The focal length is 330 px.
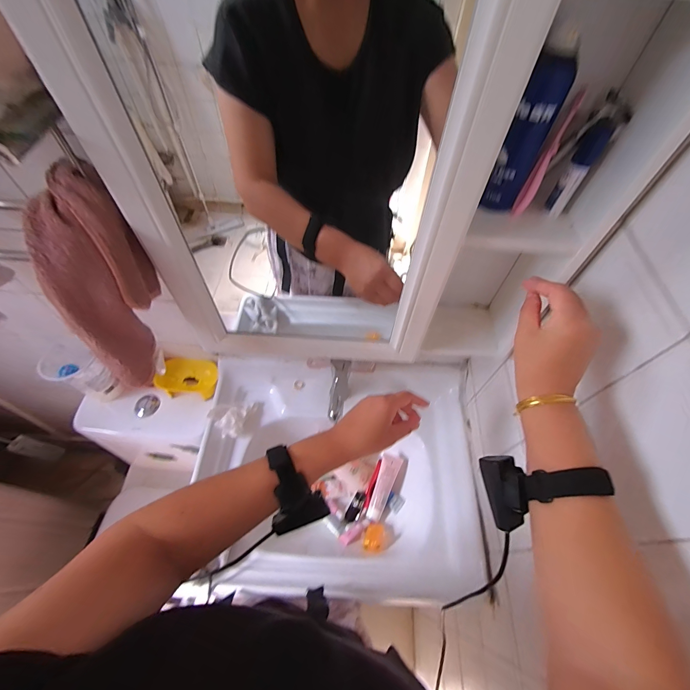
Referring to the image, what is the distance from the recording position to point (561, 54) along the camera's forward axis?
0.975 feet

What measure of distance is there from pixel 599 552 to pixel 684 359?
0.604ft

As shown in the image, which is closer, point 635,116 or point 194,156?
point 635,116

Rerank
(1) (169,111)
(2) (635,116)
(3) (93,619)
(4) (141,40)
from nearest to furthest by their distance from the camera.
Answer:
(3) (93,619), (2) (635,116), (4) (141,40), (1) (169,111)

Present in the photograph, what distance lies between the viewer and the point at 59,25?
233 mm

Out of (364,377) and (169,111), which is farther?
(169,111)

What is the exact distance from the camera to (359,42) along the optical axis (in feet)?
2.014

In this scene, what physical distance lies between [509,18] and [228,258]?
2215 mm

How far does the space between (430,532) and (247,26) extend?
979mm

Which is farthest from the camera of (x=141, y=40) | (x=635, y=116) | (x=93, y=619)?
(x=141, y=40)

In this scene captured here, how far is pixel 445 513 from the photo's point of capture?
0.705 meters

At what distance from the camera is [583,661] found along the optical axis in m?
0.222

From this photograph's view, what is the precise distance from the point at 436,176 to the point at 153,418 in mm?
877

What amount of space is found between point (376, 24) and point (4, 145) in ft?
2.035

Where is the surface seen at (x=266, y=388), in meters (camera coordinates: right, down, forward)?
(-0.201, 0.114, 0.857)

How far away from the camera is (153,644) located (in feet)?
0.719

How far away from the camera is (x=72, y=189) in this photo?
35.1 cm

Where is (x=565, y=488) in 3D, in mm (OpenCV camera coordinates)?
(191, 125, 279)

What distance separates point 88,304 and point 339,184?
588mm

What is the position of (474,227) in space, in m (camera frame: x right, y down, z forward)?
(0.156, -0.140, 0.397)

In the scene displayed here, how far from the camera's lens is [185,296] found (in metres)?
0.450

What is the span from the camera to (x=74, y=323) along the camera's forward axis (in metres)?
0.363

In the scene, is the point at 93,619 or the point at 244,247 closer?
the point at 93,619
